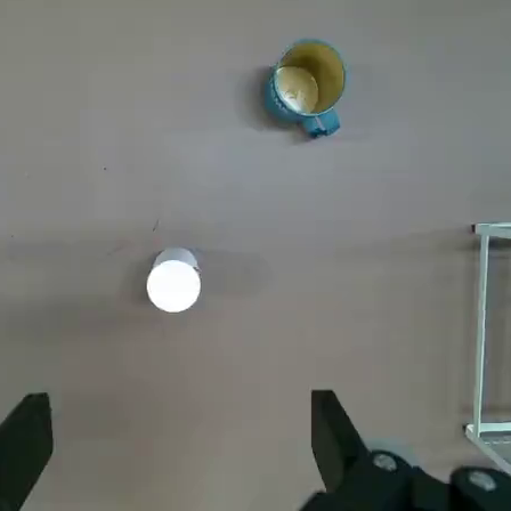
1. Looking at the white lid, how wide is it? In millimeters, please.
~57 millimetres
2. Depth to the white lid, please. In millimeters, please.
~482 millimetres
